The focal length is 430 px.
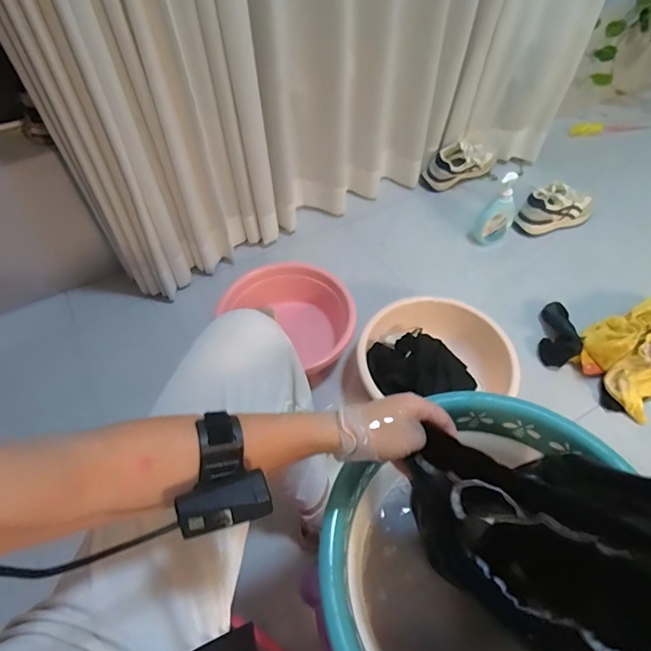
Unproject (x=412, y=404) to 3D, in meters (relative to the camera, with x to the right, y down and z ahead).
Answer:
(0.083, 0.076, 0.412)

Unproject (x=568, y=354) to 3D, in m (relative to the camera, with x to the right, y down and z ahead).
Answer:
(0.562, 0.066, 0.997)

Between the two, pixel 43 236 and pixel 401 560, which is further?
pixel 43 236

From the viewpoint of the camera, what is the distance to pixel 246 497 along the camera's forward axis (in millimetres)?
330

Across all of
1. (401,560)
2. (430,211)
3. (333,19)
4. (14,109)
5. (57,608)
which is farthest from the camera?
(430,211)

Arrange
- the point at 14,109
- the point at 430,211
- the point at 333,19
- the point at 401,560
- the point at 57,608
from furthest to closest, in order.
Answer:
the point at 430,211 → the point at 333,19 → the point at 14,109 → the point at 401,560 → the point at 57,608

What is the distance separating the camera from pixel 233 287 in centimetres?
101.7

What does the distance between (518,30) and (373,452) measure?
1.354 metres

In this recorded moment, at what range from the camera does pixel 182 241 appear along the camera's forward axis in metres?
1.087

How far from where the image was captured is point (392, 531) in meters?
0.560

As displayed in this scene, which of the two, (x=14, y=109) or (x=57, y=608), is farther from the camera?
(x=14, y=109)

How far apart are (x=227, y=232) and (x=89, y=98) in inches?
17.23

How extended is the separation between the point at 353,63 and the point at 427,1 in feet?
0.743

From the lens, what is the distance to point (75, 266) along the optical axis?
1.120 metres

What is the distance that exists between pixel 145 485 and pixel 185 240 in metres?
0.861

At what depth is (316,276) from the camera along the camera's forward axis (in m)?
1.065

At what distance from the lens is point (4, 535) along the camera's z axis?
0.258m

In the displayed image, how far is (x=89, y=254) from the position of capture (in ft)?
3.641

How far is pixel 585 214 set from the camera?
1287mm

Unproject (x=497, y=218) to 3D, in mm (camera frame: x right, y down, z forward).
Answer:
(478, -297, 1198)

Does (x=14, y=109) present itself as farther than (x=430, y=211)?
No

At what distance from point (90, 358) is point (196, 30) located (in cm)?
81.2

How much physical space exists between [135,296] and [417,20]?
101.5 centimetres
